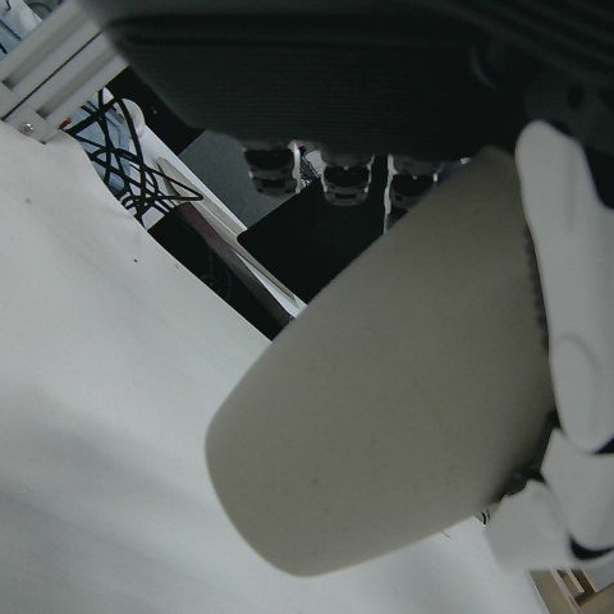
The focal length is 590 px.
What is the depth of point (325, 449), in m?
0.121
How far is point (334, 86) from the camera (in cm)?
8.4
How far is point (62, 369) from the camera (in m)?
0.353
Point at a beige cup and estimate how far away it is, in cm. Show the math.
Position in the image: (375, 411)
Opposite edges: (323, 291), (502, 489)
Size in pixels = √((502 - 323)² + (489 - 291)²) = 267 px
True size ≈ 5.3 cm
Distance from the camera = focal length × true size / size in pixels = 590 × 5.3 / 267 = 11.7 cm
